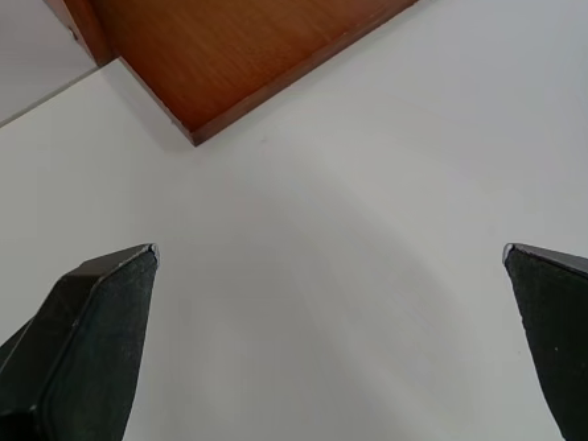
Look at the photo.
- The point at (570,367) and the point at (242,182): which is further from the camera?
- The point at (242,182).
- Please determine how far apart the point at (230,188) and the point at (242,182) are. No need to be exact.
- Roughly 5mm.
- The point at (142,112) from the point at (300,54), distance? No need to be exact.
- Roughly 74mm.
